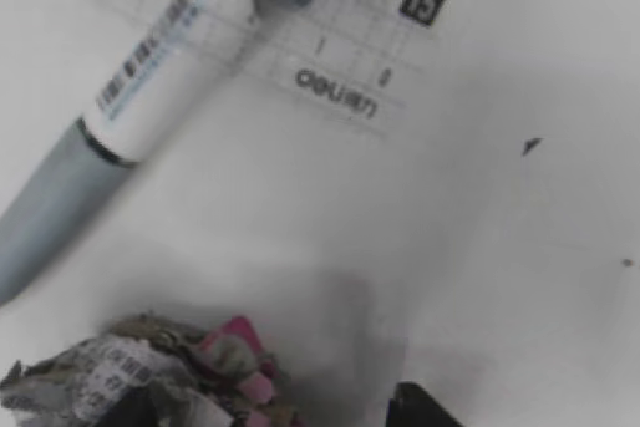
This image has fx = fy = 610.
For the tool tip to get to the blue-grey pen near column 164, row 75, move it 1.5cm left, 6.3cm up and 0.4cm back.
